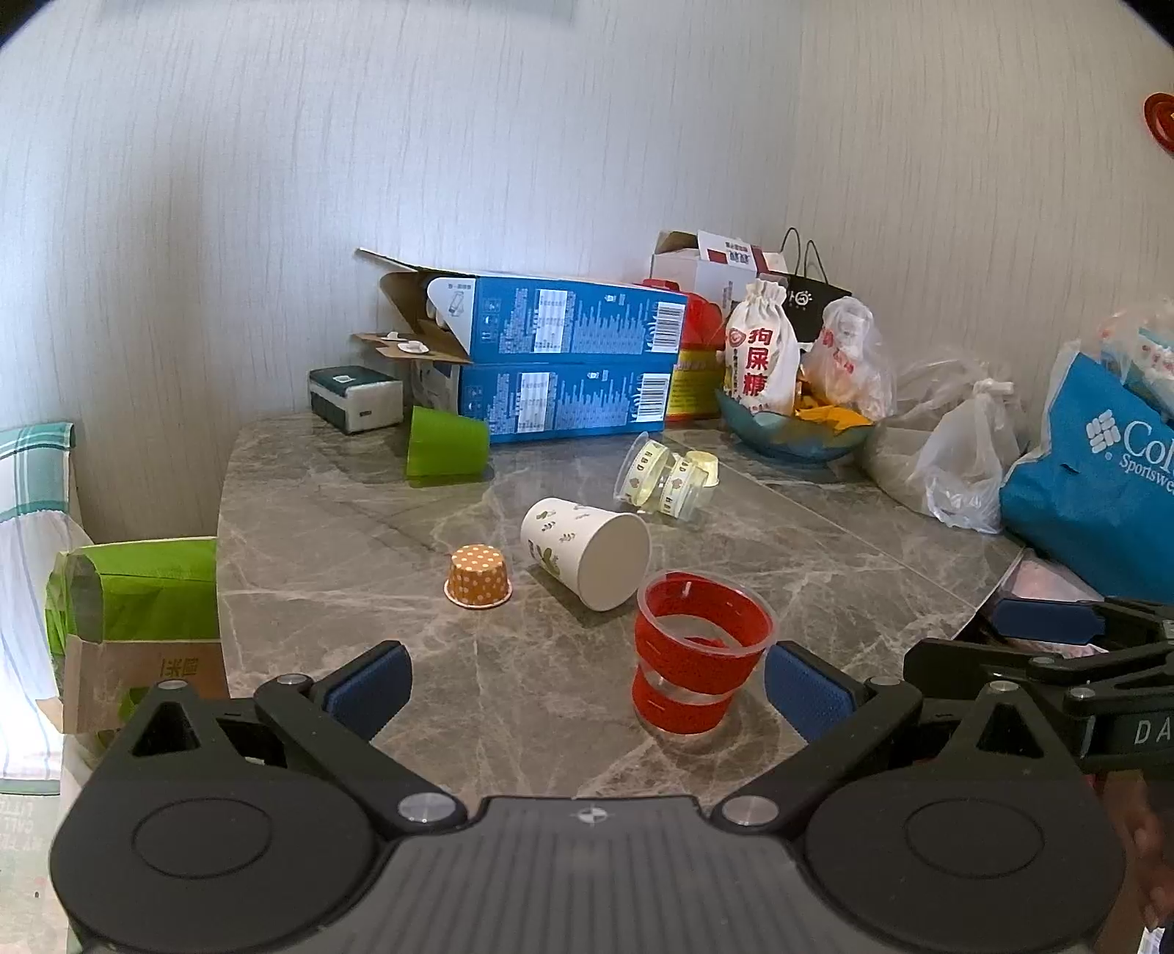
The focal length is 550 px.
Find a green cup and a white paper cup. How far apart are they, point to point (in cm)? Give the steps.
Green cup: pixel (447, 443), depth ≈ 53.3 cm
White paper cup: pixel (587, 549), depth ≈ 35.2 cm
Offset across the image ≈ 16.9 cm
Depth offset = 53.3 − 35.2 = 18.1 cm
Total distance = √(offset across the image² + depth offset²) = √(16.9² + 18.1²) = 24.8 cm
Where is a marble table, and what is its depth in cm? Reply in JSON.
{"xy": [352, 558], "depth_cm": 40.8}
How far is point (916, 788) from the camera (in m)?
0.057
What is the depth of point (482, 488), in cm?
54.8
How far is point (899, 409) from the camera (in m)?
0.697
